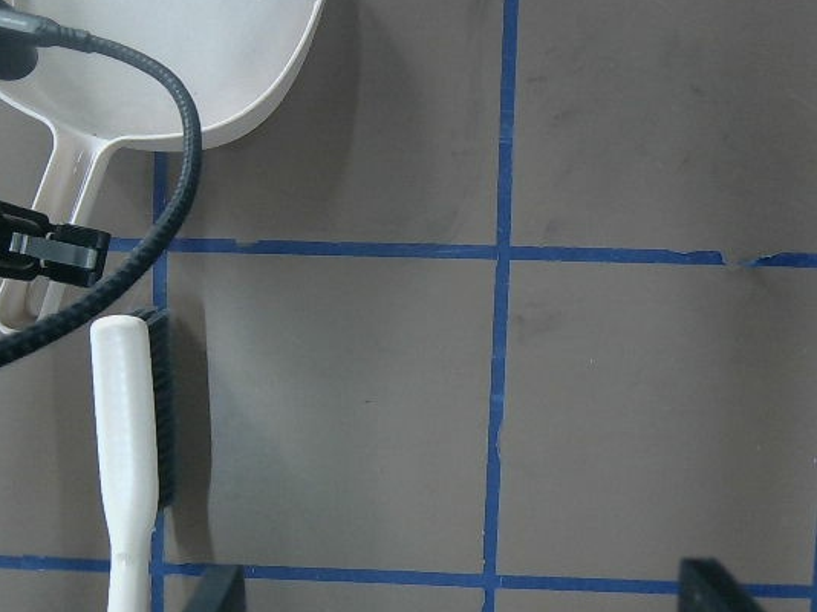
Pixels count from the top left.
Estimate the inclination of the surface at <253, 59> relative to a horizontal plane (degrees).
0°
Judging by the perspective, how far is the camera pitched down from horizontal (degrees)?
86°
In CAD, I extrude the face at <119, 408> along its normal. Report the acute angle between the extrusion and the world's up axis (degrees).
0°
